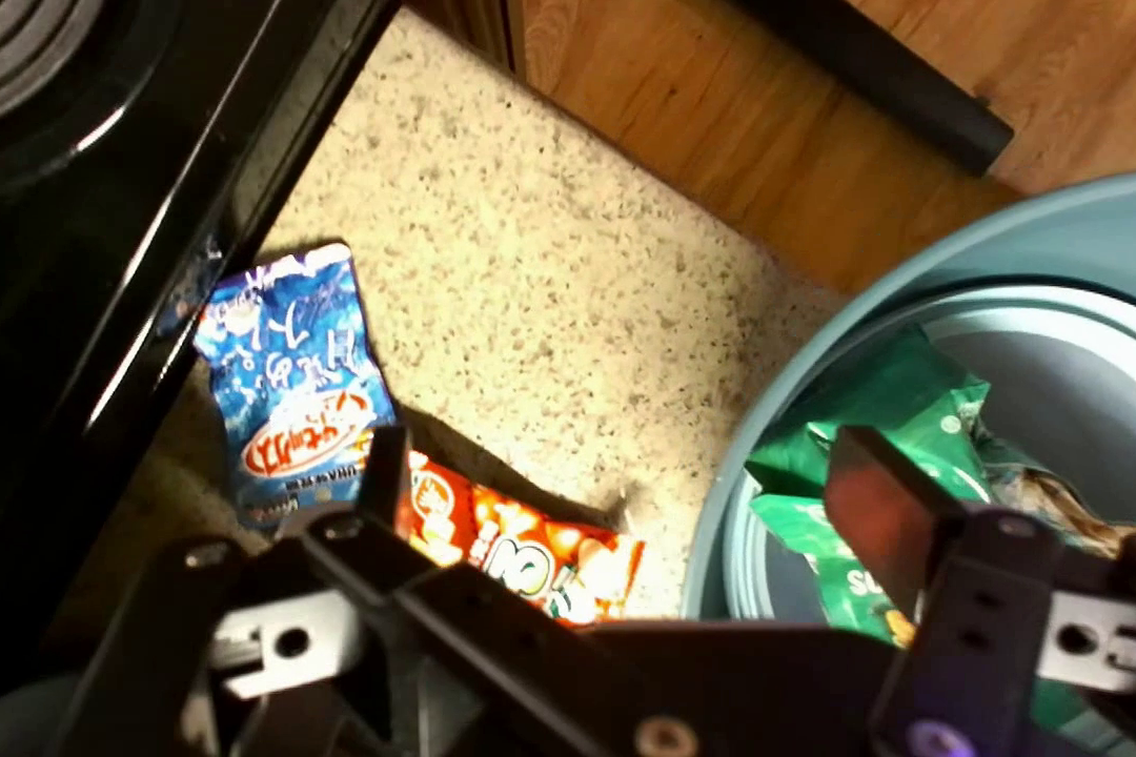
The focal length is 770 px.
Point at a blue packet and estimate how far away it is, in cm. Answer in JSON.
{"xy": [292, 369], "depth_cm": 35.4}
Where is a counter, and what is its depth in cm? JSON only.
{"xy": [529, 231], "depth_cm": 35.5}
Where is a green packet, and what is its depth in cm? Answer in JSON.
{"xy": [908, 404], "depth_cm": 25.9}
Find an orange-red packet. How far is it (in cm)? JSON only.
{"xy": [529, 548], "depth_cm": 36.3}
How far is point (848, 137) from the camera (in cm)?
111.8
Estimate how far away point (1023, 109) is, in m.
1.11
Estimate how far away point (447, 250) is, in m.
0.36
